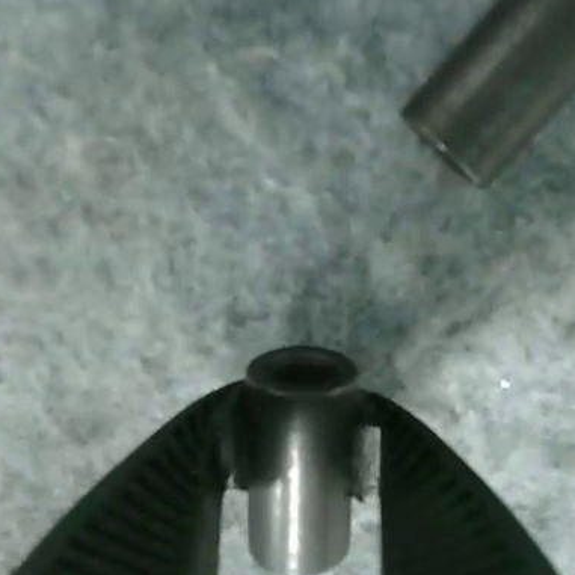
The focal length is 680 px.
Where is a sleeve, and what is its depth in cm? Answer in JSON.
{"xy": [295, 506], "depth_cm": 10.6}
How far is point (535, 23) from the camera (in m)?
0.10
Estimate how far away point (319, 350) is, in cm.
11.9
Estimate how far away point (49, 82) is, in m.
0.11
